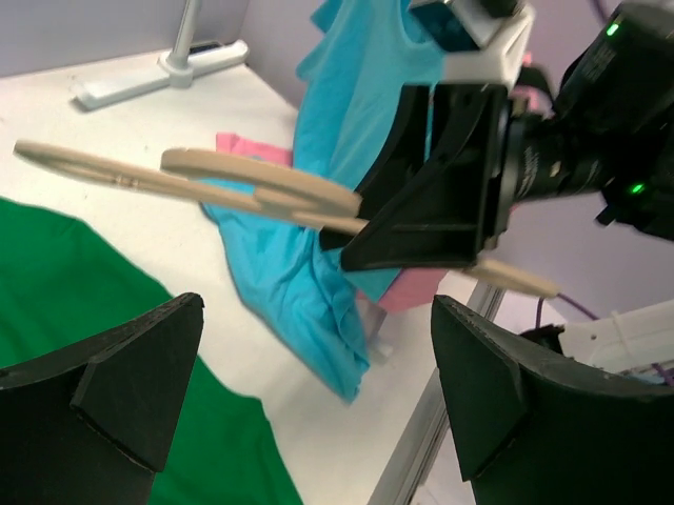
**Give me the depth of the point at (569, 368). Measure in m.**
It's about 0.080 m away.

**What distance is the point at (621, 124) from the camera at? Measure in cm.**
I'd say 24.3 cm.

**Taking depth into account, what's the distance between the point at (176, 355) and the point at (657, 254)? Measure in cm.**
Around 79.9 cm.

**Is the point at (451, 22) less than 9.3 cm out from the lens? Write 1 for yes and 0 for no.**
0

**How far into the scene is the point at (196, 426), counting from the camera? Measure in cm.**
41.1 cm from the camera.

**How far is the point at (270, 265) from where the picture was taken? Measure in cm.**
The point at (270, 265) sits about 55.1 cm away.

